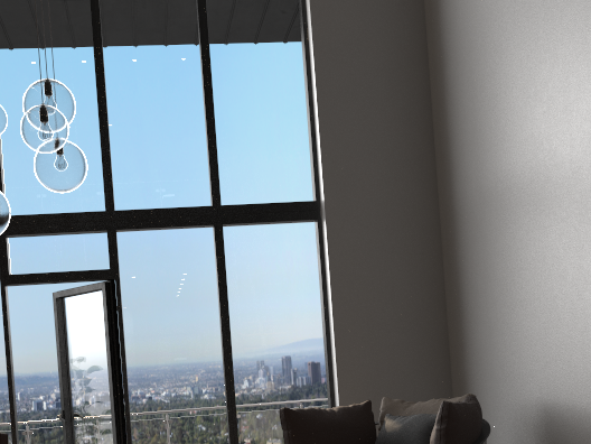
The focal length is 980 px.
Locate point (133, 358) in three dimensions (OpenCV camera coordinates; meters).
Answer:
(-1.32, 1.10, 7.89)

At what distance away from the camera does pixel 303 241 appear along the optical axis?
325 inches

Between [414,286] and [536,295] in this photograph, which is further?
[414,286]

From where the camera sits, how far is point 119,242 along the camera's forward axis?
8019mm

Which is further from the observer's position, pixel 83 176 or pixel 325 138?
pixel 325 138

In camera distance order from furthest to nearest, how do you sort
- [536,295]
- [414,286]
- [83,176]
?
[414,286], [536,295], [83,176]

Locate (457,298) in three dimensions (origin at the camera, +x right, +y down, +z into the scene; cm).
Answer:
(128, 61, 778)

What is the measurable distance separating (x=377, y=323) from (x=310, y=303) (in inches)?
23.8

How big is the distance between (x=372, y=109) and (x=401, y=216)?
90 cm

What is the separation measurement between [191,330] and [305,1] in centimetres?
286

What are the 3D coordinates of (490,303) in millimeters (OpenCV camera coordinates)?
(1401, 583, 7029)

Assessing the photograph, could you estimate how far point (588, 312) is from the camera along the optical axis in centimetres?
549

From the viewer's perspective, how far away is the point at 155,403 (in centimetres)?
785

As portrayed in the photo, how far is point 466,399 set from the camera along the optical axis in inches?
246

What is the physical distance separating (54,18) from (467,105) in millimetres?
3392

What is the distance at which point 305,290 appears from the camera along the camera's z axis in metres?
8.18

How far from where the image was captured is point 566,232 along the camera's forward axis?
5.76 meters

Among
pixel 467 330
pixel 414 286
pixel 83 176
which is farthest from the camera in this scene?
pixel 414 286

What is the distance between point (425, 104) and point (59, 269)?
327 cm

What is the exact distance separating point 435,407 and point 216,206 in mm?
2573

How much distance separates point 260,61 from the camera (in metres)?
8.43

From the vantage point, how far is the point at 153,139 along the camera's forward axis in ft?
26.9

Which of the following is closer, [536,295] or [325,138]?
[536,295]
